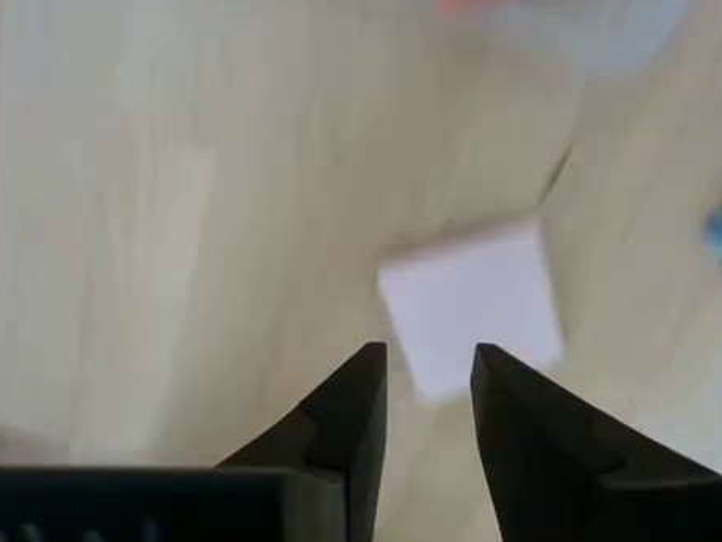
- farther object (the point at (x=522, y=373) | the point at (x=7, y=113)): The point at (x=7, y=113)
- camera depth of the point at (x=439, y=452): 29 cm
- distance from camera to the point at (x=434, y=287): 25 cm
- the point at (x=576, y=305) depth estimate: 26 cm
